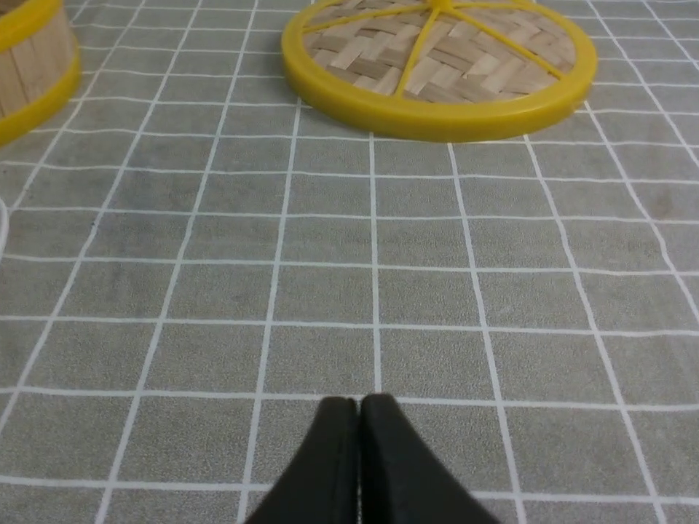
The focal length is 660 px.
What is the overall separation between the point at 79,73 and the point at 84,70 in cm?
1.9

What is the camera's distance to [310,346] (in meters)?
0.29

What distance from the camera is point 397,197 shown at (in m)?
0.37

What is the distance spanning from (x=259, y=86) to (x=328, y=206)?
148 mm

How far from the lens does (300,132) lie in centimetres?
41.9

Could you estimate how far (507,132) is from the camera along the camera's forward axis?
41.5 cm

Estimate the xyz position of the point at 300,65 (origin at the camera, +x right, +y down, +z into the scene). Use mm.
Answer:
(-33, -134, 451)

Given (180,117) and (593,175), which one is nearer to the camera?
(593,175)

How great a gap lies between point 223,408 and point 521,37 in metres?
0.35

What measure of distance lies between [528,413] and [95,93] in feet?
1.18

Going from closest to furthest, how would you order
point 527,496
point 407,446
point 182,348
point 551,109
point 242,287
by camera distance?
point 407,446 → point 527,496 → point 182,348 → point 242,287 → point 551,109

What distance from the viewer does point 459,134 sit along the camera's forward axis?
41.0 cm

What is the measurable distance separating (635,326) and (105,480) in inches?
9.06

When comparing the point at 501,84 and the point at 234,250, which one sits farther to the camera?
the point at 501,84

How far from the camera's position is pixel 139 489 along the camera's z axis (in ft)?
0.77

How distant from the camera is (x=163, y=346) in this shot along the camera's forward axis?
0.28 meters

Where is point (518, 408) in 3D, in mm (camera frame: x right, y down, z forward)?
(67, 58, 265)

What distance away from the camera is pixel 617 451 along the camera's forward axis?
251 millimetres

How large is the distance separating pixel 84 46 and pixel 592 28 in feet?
1.33

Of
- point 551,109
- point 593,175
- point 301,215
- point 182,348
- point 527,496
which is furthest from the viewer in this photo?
point 551,109

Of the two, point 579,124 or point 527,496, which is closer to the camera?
point 527,496

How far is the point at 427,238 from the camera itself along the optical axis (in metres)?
0.34

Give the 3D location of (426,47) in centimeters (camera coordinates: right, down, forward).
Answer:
(5.1, -14.4, 44.9)
